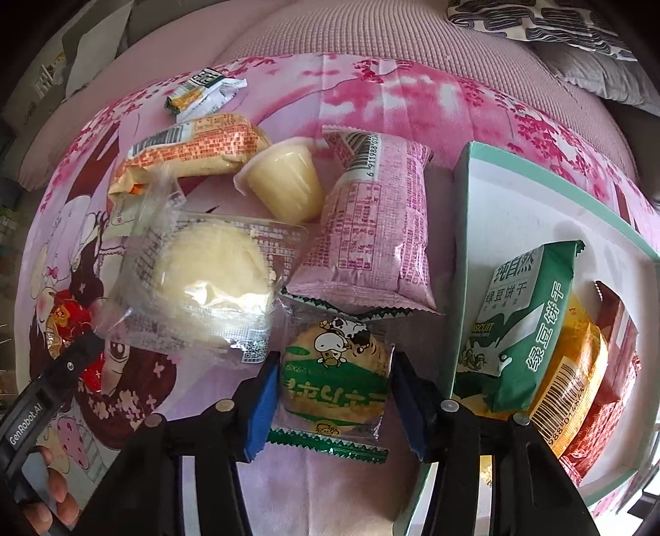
[INFO] the round green-labelled cake packet @ (336, 379) real width: 4.6 cm
[INFO] Distance (the pink packet @ (371, 231), the round green-labelled cake packet @ (336, 379)): 6.1 cm
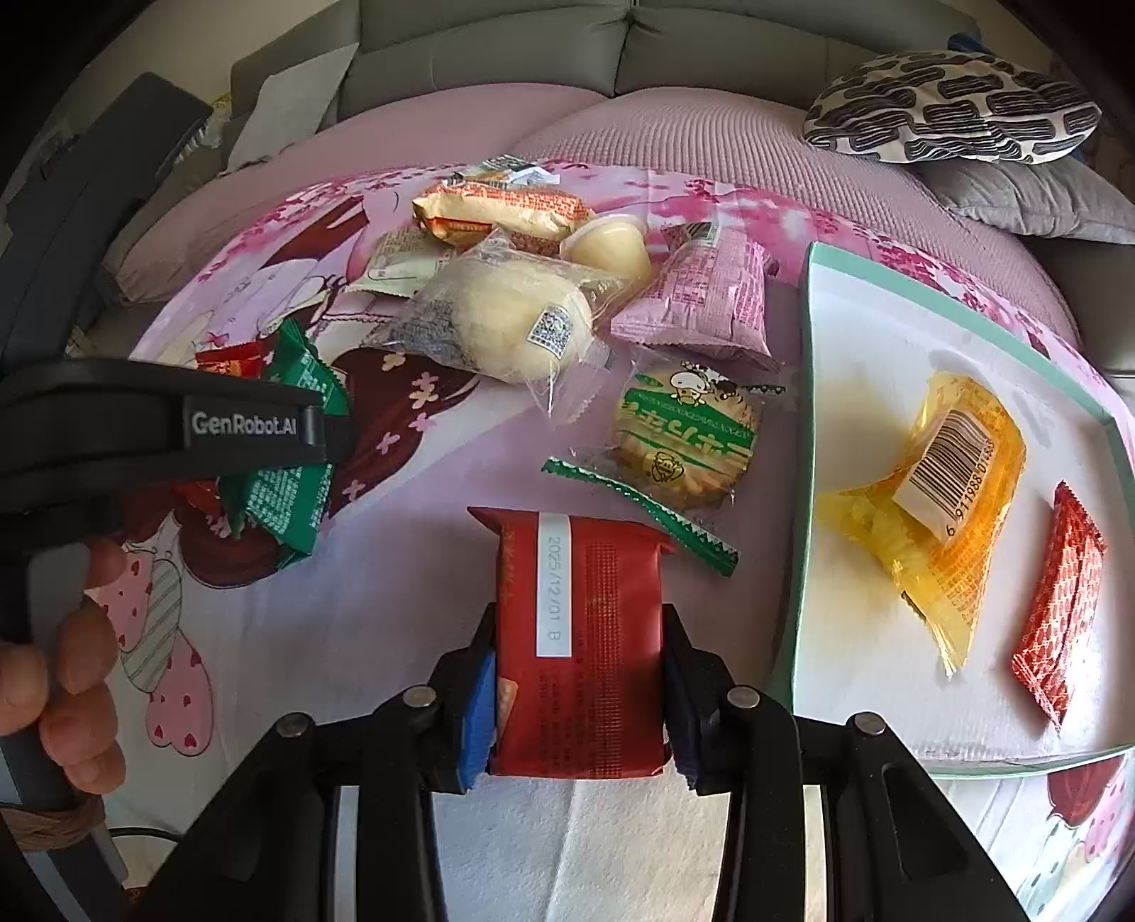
[INFO] Distance (the gold-orange pack @ (497, 210), the green pack @ (291, 490)): 15.6 cm
